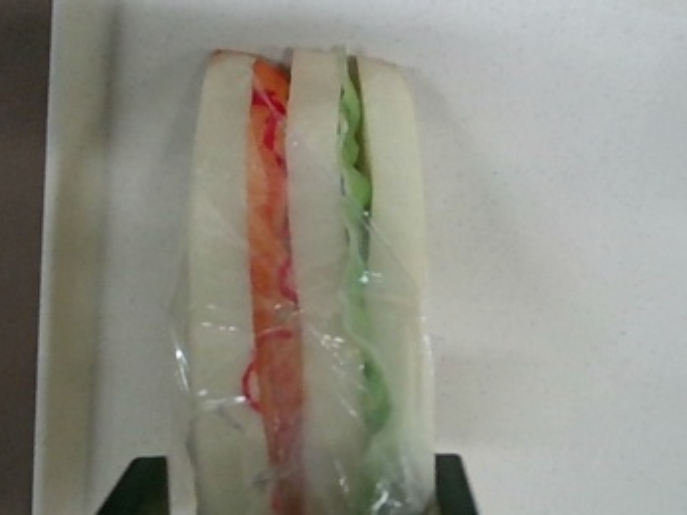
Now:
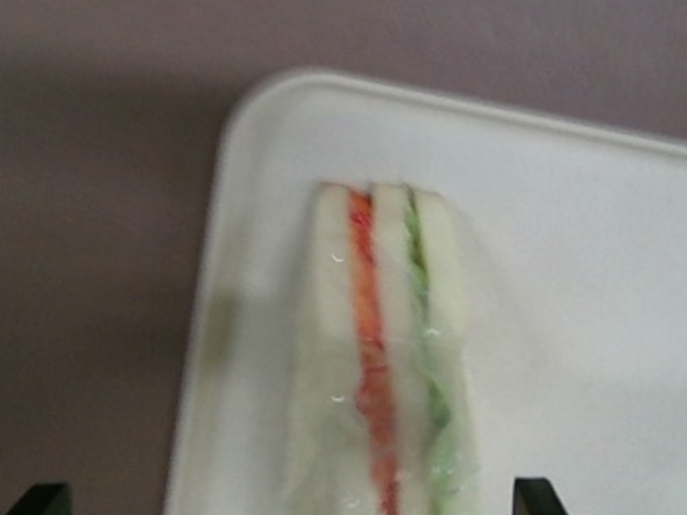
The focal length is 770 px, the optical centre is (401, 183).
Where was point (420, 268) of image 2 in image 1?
[361, 176]
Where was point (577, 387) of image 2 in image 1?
[602, 336]
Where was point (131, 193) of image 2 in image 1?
out of view
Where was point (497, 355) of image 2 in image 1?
[488, 295]
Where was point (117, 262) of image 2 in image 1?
out of view
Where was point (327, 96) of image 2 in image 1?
out of view
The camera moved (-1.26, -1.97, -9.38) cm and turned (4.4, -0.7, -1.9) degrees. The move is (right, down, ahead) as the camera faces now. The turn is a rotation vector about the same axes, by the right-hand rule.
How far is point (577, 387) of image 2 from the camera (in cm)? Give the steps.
Same point in image 1: (602, 336)
Lens distortion: small
With the camera's turn undone = (602, 336) rotated by (-4.4, 0.7, 1.9) degrees = (610, 406)
Parallax in x = 610 - 577 = 33 px
Pixels from centre = 610 - 401 = 209 px
Depth = (focal length × move right - pixels from centre × move ahead) / parallax = (770 × (-1.26) - 209 × (-9.38)) / 33 = (-970.2 - (-1960.42)) / 33 = 990.22 / 33 = 30.0 cm
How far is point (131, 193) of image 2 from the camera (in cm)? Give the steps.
Same point in image 1: out of view, so can't triangulate
Depth ≈ 28.2 cm
